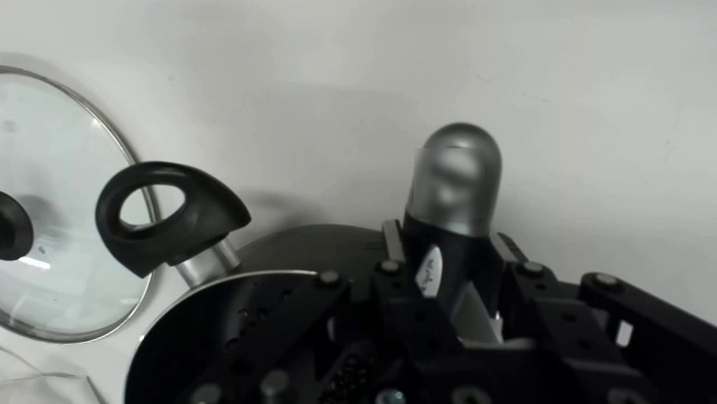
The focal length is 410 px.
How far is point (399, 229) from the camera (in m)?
0.157
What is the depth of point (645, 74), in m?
0.257
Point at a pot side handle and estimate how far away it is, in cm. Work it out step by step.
Pixel: (173, 219)
Edges: (104, 243), (218, 180)
Apparent span = √((218 - 104)² + (243 - 180)²) = 130 px
True span ≈ 7.4 cm
Distance = focal length · true span / apparent span = 410 · 7.4 / 130 = 23.3 cm
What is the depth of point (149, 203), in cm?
34.7
